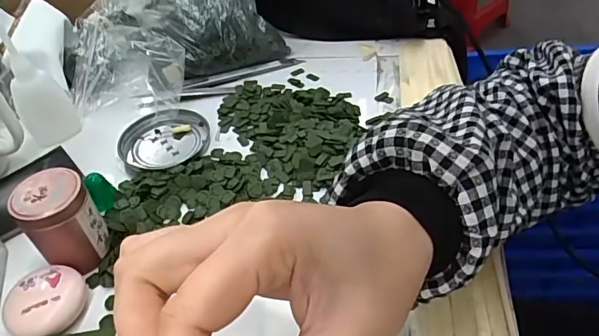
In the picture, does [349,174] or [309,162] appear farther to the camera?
[309,162]

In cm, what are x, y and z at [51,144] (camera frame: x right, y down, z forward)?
(-23.1, -2.2, 44.2)

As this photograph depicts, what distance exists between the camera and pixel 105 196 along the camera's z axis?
373mm

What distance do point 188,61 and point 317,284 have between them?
357mm

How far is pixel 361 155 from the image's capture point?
237mm

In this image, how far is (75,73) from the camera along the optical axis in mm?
474

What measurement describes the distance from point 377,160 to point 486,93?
0.131 m

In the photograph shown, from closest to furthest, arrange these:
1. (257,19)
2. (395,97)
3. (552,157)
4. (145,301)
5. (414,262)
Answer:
(145,301) < (414,262) < (552,157) < (395,97) < (257,19)

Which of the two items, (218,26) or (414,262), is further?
(218,26)

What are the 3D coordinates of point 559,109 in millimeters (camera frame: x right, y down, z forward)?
(167, -38, 304)

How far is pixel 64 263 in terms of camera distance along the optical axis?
12.64 inches

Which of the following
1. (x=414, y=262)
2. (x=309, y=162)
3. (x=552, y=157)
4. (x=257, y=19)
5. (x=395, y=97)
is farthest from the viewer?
(x=257, y=19)

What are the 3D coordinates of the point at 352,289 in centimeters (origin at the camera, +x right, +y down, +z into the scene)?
(1.9, 4.3, 17.0)

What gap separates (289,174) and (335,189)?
0.136 meters

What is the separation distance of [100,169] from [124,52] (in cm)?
13.6

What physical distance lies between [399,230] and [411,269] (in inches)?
0.65

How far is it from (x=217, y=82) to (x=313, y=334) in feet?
1.177

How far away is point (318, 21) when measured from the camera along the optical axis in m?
0.533

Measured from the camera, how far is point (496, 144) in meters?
0.256

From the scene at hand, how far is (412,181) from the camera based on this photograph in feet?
0.748

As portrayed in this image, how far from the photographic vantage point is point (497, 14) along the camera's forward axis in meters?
2.019

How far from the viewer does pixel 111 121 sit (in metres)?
0.478

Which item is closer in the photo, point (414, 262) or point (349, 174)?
point (414, 262)
